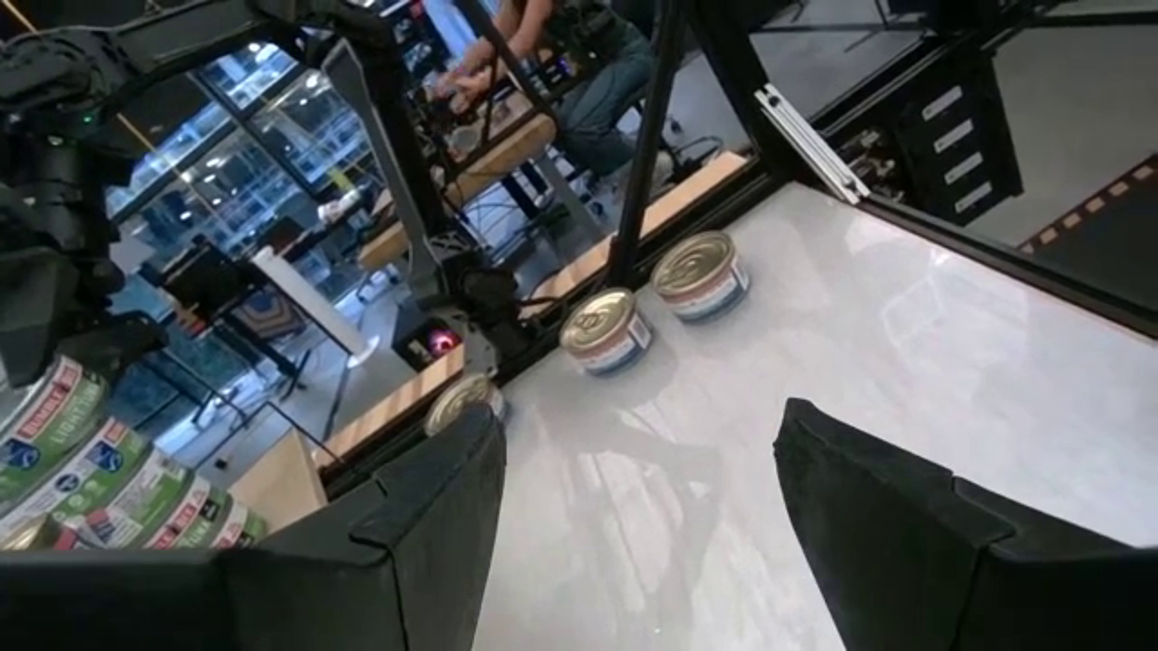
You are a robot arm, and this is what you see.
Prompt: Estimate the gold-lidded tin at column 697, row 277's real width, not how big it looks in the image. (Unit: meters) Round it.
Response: roughly 0.08 m

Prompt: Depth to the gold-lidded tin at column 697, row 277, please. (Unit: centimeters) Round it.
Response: The camera is 53 cm from the gold-lidded tin at column 697, row 277.

